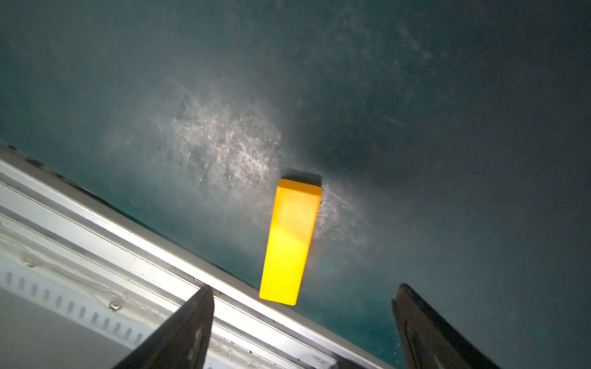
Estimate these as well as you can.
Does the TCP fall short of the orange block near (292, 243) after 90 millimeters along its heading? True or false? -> False
